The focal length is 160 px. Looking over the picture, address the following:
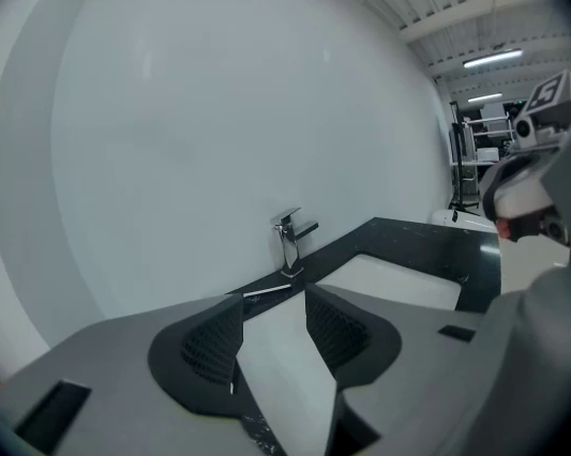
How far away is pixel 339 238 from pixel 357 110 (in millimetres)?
581

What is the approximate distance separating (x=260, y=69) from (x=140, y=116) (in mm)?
376

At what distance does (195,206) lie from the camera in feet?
1.124

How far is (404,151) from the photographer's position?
2.855 ft

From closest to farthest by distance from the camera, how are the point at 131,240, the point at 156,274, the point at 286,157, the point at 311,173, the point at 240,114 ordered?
1. the point at 131,240
2. the point at 156,274
3. the point at 240,114
4. the point at 286,157
5. the point at 311,173

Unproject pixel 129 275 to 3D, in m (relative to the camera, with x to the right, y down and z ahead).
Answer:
(-0.357, 0.122, 0.275)

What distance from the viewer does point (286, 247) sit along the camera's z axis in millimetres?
416

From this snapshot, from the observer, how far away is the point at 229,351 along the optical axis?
0.077m

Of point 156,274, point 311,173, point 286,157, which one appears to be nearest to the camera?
point 156,274

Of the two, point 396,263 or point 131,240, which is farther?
point 396,263

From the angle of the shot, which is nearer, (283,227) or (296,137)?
(283,227)

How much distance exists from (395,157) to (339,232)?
0.646m

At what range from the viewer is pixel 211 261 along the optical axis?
15.04 inches

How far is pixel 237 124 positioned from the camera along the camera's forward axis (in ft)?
1.185

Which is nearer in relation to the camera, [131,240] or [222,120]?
[131,240]

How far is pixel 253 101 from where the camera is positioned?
0.369 m

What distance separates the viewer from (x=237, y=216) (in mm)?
403

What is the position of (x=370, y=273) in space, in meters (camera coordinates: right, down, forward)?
(0.231, 0.127, 0.417)

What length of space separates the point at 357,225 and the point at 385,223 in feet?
0.393

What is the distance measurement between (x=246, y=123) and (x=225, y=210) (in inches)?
9.59

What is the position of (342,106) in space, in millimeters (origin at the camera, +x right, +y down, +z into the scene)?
(247, -497, 548)

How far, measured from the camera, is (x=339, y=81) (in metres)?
0.529

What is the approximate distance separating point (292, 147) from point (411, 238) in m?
0.485
